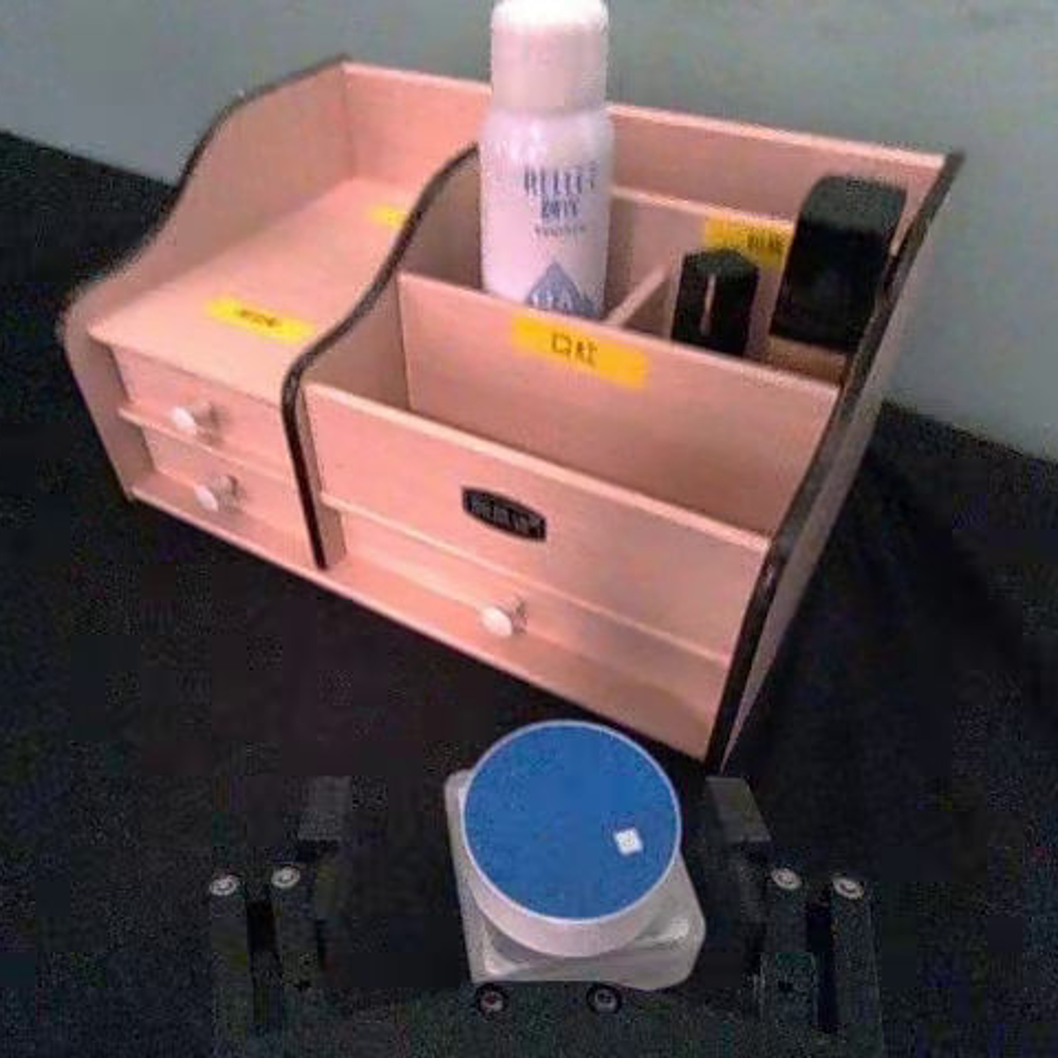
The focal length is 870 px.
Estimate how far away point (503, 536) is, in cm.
28.0
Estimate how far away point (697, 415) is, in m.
0.28
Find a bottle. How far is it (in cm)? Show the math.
Location: (545, 142)
Endpoints: (481, 159), (611, 159)
Size in pixels = 611 - 481 = 130 px
Actual size ≈ 4.1 cm
Depth = focal length · actual size / size in pixels = 870 · 4.1 / 130 = 27.4 cm
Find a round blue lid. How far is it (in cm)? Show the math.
Location: (569, 805)
Endpoints: (463, 819), (679, 819)
Size in pixels = 679 - 463 = 216 px
Actual size ≈ 5.2 cm
Depth = focal length · actual size / size in pixels = 870 · 5.2 / 216 = 20.9 cm
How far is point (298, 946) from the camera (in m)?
0.12
